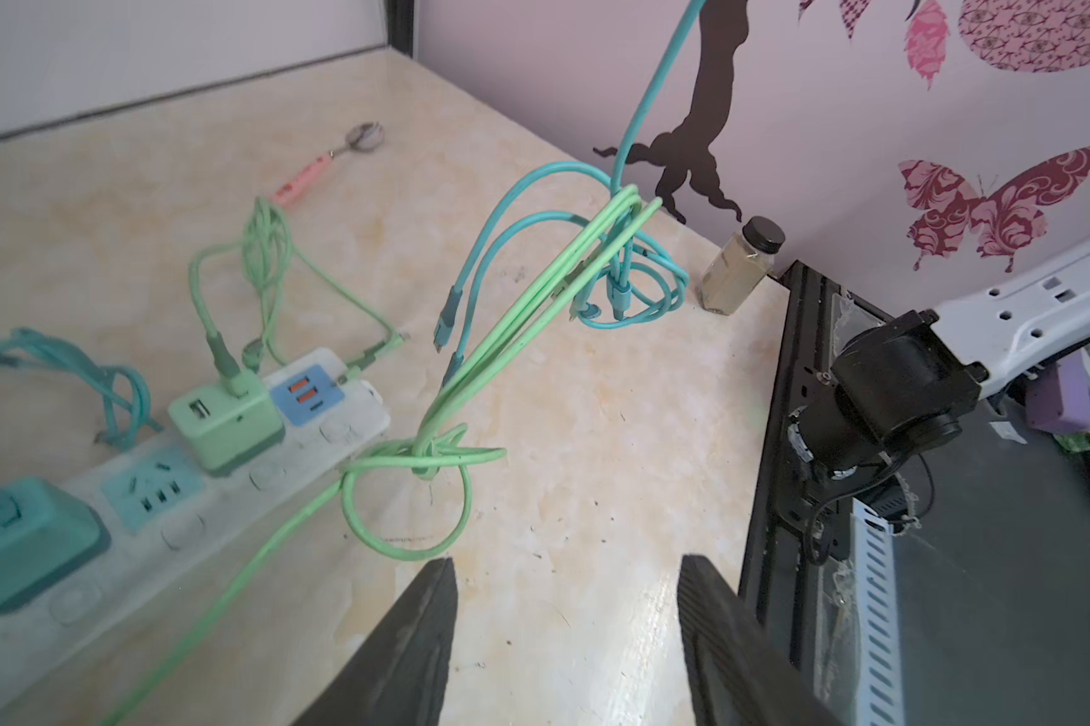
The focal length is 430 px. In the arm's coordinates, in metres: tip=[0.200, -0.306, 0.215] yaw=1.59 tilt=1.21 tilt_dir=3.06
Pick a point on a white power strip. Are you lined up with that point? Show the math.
White power strip: at (110, 583)
Going straight down, the gripper lands at: (465, 683)
Offset right in the picture ≈ -0.175 m
Offset up in the picture ≈ 0.028 m
Picture right, in the arm's axes = (cos(yaw), sin(yaw)) = (cos(1.59), sin(1.59)) = (-0.019, 1.000)
Picture up, in the arm's axes = (-sin(yaw), cos(yaw)) = (-1.000, -0.019)
Move = offset right × picture right + offset up × picture up = -0.175 × (-0.019, 1.000) + 0.028 × (-1.000, -0.019) = (-0.025, -0.176) m
Goal = tip + move = (0.200, -0.306) + (-0.025, -0.176) = (0.175, -0.482) m
Distance to move = √((-0.025)² + (-0.176)²) = 0.178 m
Lined up (within 0.02 m)? 0.178 ≥ 0.02, so no
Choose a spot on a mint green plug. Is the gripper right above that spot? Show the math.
Mint green plug: at (228, 424)
Going straight down, the gripper lands at: (465, 683)
Offset right in the picture ≈ -0.144 m
Offset up in the picture ≈ 0.091 m
Picture right, in the arm's axes = (cos(yaw), sin(yaw)) = (cos(1.59), sin(1.59)) = (-0.019, 1.000)
Picture up, in the arm's axes = (-sin(yaw), cos(yaw)) = (-1.000, -0.019)
Move = offset right × picture right + offset up × picture up = -0.144 × (-0.019, 1.000) + 0.091 × (-1.000, -0.019) = (-0.088, -0.146) m
Goal = tip + move = (0.200, -0.306) + (-0.088, -0.146) = (0.112, -0.452) m
Distance to move = √((-0.088)² + (-0.146)²) = 0.170 m
Lined up (within 0.02 m)? 0.170 ≥ 0.02, so no
